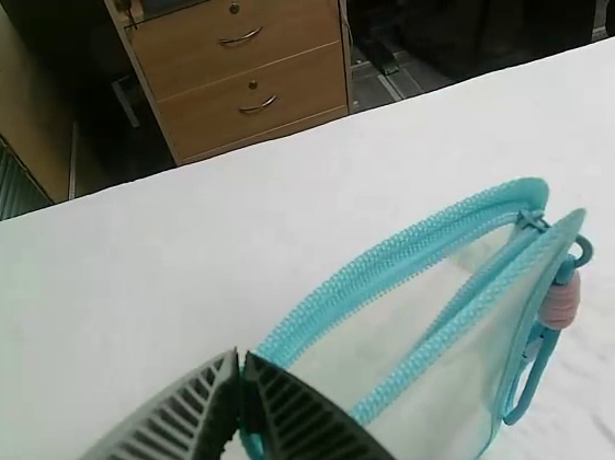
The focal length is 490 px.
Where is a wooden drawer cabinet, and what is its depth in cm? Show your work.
Pixel: (235, 66)
Endpoints: (140, 81), (349, 81)
Span in the image = 349 − 140 = 209 px
True span ≈ 68.5 cm
Distance from the camera = focal length × true span / span in the image = 490 × 68.5 / 209 = 160.6 cm
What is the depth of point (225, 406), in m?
0.116
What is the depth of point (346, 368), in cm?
41.3
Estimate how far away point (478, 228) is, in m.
0.164
